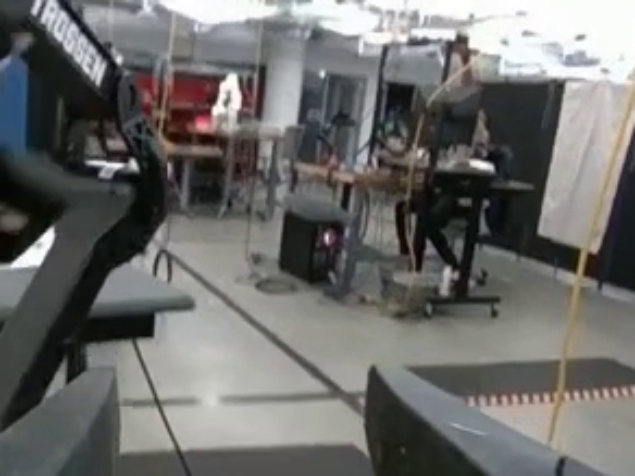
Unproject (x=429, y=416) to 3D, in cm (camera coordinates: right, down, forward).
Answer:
(1.3, 2.2, 8.7)

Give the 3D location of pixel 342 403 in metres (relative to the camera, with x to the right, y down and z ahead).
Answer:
(0.107, 0.783, 3.360)

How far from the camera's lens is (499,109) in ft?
19.494

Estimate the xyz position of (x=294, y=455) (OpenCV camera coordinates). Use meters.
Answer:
(-0.094, 0.858, 2.756)

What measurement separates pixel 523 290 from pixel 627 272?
0.896m

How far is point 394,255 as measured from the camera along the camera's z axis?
590.0cm

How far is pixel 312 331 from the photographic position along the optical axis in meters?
4.384

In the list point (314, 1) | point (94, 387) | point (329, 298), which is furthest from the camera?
point (314, 1)

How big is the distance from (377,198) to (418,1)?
1582 millimetres

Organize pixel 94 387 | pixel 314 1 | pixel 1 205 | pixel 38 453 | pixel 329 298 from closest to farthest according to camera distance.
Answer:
pixel 38 453, pixel 94 387, pixel 1 205, pixel 329 298, pixel 314 1

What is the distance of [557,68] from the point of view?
19.899 feet

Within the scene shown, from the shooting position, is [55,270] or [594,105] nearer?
[55,270]

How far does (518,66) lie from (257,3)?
2.132 meters

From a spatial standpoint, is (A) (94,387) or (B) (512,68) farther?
(B) (512,68)

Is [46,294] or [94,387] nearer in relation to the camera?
[94,387]

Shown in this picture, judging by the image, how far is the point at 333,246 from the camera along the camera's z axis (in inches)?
221.00

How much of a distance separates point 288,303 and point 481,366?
4.545 ft

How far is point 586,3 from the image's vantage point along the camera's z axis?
5.907 m

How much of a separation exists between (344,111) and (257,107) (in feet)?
2.381

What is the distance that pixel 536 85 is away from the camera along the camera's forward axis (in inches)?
234.15

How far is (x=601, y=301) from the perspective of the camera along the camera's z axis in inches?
244.24

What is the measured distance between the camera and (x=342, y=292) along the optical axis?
209.02 inches

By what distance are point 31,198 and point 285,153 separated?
19.271 ft
